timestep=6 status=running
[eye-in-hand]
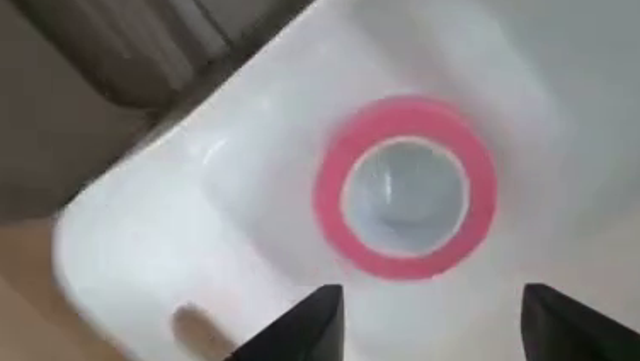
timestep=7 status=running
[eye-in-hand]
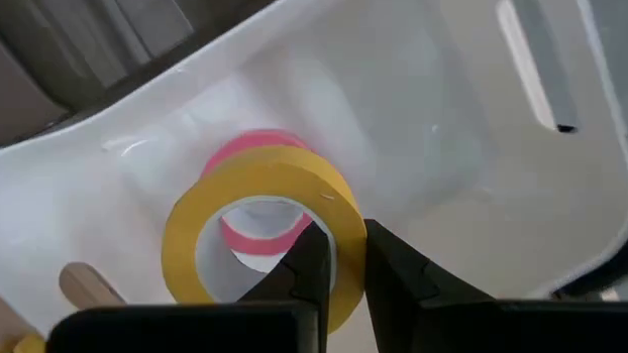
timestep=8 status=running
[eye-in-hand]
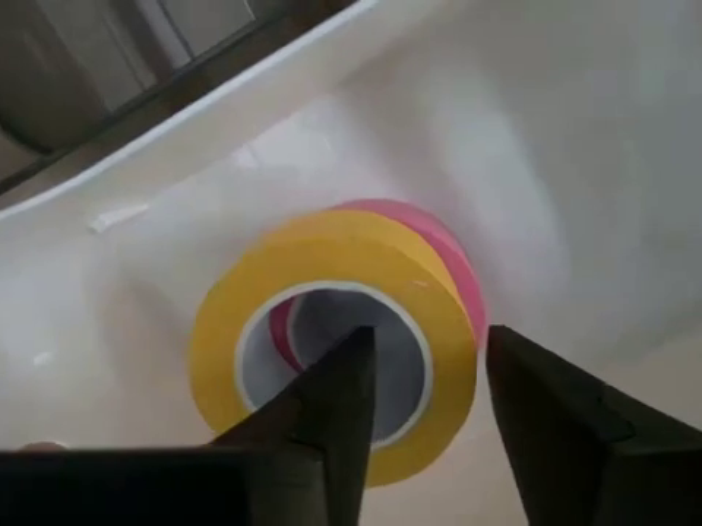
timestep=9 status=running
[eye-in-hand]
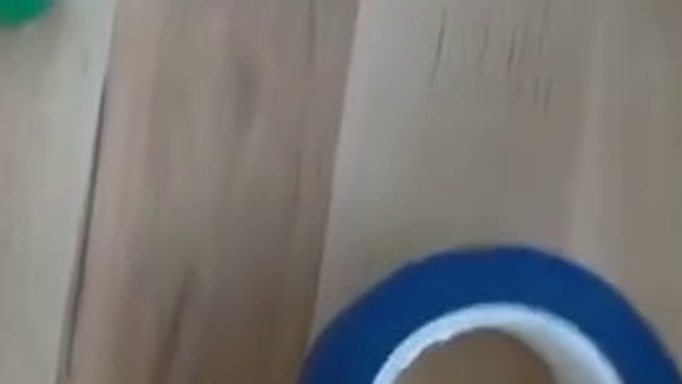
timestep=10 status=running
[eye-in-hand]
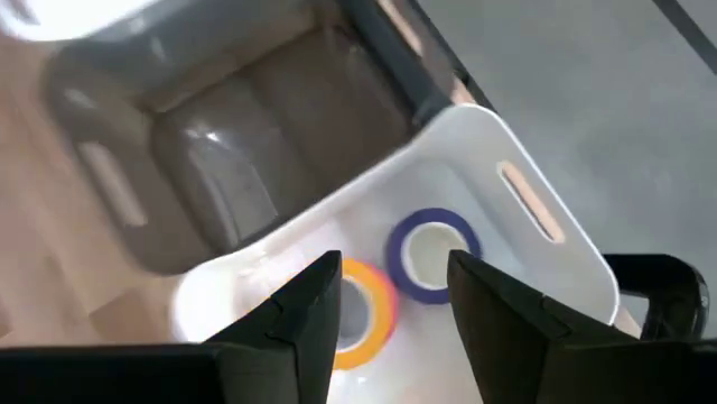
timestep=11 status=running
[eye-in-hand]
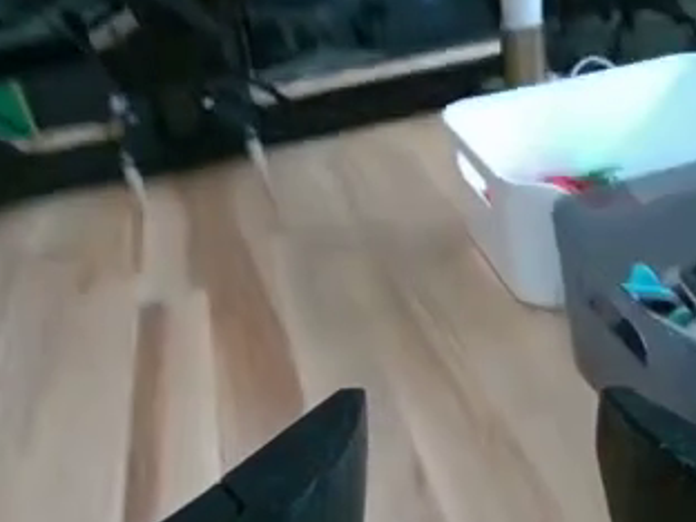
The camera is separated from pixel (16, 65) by 964 millimetres.
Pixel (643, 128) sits 486 millimetres from the camera.
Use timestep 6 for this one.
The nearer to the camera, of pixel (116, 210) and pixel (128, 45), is pixel (116, 210).
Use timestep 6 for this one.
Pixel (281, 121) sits 201 millimetres from the camera.
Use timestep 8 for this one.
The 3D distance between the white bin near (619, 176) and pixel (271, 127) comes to 99 millimetres.
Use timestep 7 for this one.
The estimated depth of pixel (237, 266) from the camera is 114 millimetres.
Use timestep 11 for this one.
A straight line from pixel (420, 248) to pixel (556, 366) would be 147 millimetres long.
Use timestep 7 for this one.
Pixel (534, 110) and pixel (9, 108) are 244 millimetres apart.
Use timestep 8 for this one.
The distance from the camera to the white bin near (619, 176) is 129 millimetres.
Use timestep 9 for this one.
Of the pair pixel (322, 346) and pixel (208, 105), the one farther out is pixel (208, 105).
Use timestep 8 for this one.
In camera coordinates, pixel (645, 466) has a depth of 48 millimetres.
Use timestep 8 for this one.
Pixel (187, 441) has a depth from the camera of 178 millimetres.
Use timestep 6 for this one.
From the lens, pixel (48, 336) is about 251 millimetres away.
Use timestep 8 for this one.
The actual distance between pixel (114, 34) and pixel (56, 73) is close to 20 millimetres.
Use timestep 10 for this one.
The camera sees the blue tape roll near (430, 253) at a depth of 234 millimetres.
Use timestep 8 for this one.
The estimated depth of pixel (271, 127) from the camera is 131 millimetres.
